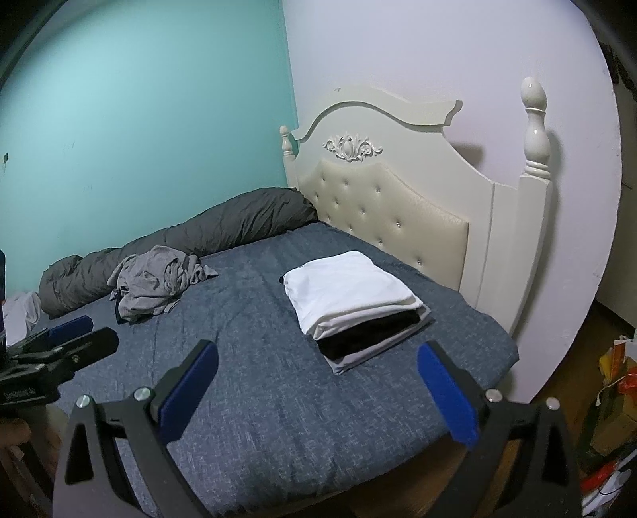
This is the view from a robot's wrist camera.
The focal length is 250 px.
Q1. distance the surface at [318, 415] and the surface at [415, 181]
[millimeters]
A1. ~631mm

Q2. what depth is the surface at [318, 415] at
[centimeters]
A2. ~39.2cm

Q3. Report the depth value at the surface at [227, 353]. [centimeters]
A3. ~58.6cm

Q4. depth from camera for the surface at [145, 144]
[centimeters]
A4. ~101.3cm

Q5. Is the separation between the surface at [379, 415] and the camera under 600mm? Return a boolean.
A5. true

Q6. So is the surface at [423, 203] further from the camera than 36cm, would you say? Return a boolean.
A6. true

